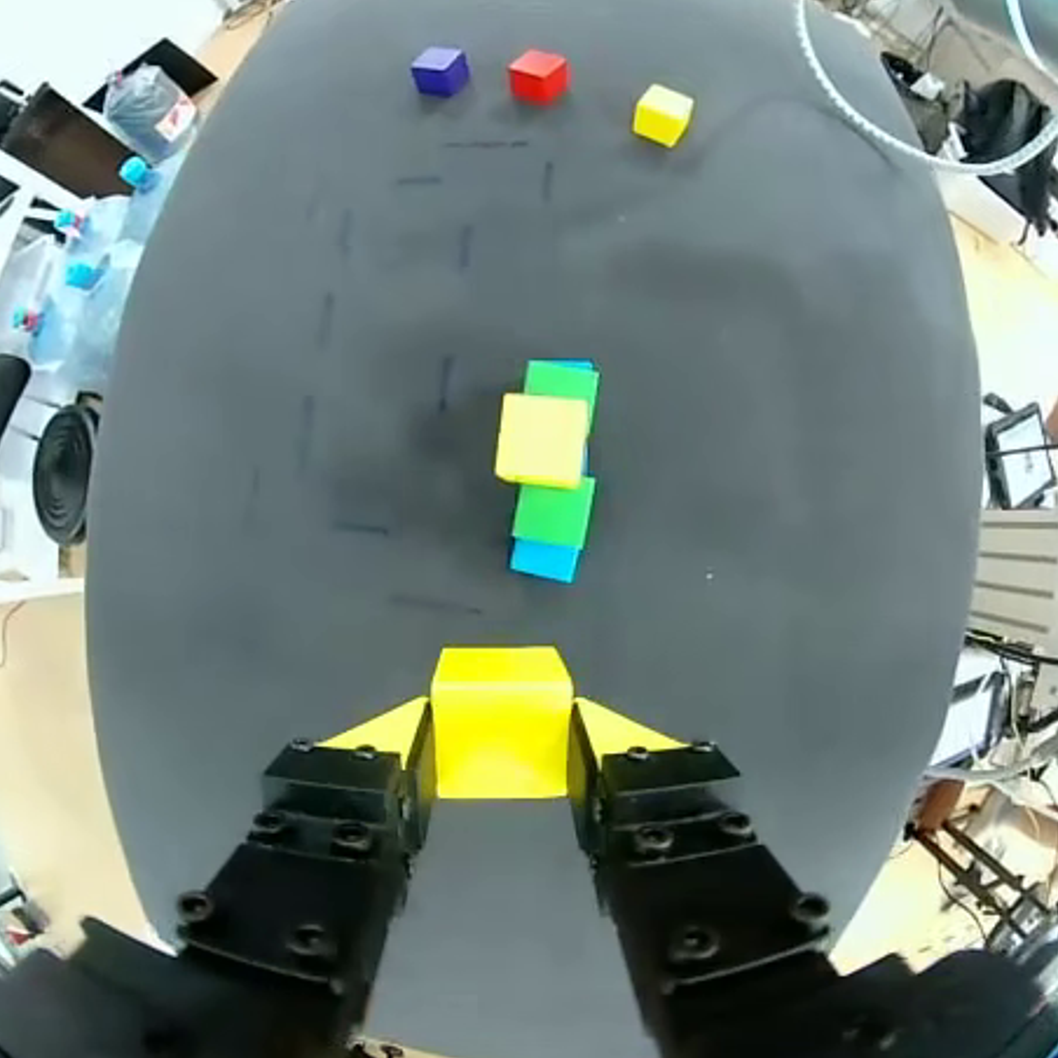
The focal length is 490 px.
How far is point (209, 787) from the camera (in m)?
0.29
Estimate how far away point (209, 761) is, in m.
0.29
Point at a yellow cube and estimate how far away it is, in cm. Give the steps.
Location: (541, 431)
Edges: (537, 484), (545, 397)
Apparent size = √((545 − 537)² + (484 − 397)²) = 87 px
Actual size ≈ 3.2 cm
Depth = focal length × actual size / apparent size = 490 × 3.2 / 87 = 18.0 cm
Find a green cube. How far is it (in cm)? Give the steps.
Location: (553, 513)
Edges: (517, 500), (588, 513)
Apparent size = √((588 − 517)² + (513 − 500)²) = 72 px
Actual size ≈ 3.0 cm
Depth = focal length × actual size / apparent size = 490 × 3.0 / 72 = 20.4 cm
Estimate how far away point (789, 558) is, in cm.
24.5
